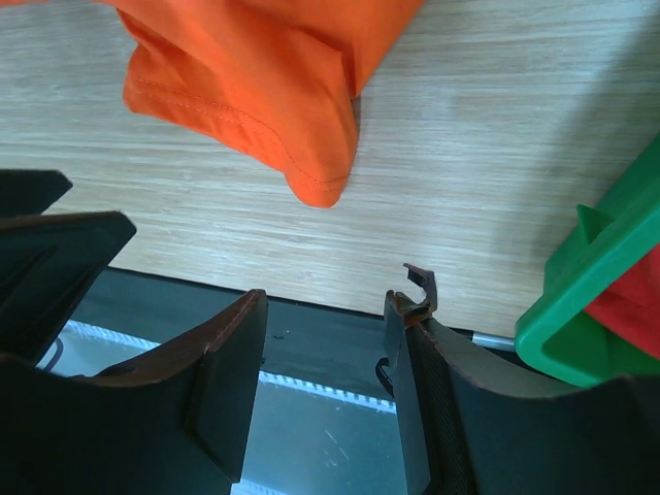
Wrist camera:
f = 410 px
Measured in 3D, the distance from the tray near column 583, row 299 to the spot at column 491, row 292 is 9.3 centimeters.
Relative to the camera, the tray near column 583, row 299 sits at a depth of 16.1 centimeters.
The depth of the spot at column 277, row 22 is 18.3 centimeters.
The camera's distance to the spot at column 331, row 424 comes out to 43.4 centimeters.
Between the spot at column 381, row 211 and the spot at column 553, row 122, the nearer to the camera turns out to be the spot at column 553, row 122.
